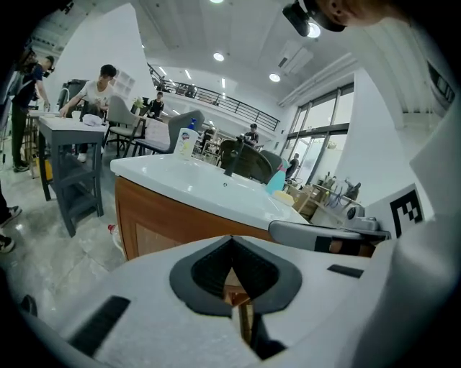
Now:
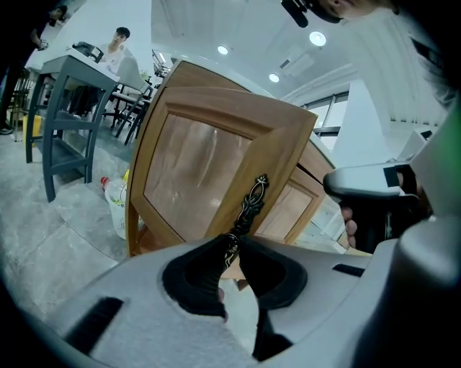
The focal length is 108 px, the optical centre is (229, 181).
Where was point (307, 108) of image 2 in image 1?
[313, 104]
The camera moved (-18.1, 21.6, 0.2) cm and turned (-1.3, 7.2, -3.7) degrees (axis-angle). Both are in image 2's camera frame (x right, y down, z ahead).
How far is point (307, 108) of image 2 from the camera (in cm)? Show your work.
Match in image 1: (313, 104)
Lens distortion: too large to triangulate
Depth by eye ≈ 376.2 cm
